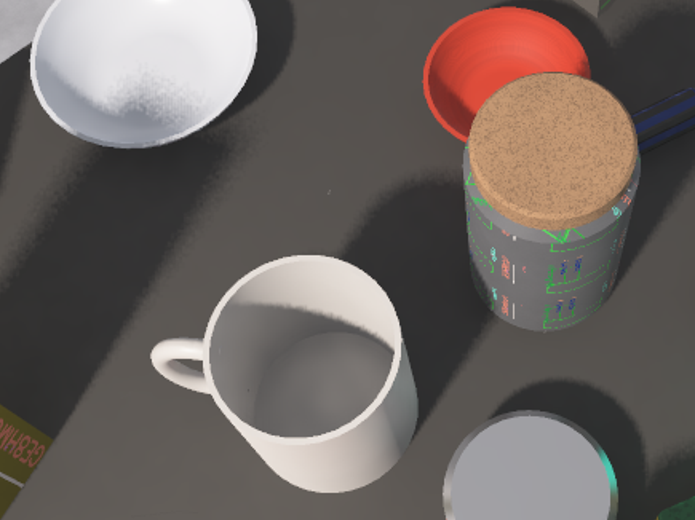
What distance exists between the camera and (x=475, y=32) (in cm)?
66.9

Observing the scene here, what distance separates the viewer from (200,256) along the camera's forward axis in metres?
0.656

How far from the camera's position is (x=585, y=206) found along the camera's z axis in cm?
48.2

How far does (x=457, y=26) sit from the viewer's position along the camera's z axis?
66.2 centimetres

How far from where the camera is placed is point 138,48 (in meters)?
0.712

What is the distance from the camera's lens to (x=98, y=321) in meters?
0.648

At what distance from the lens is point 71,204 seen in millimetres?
680

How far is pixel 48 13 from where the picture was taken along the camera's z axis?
2.284ft
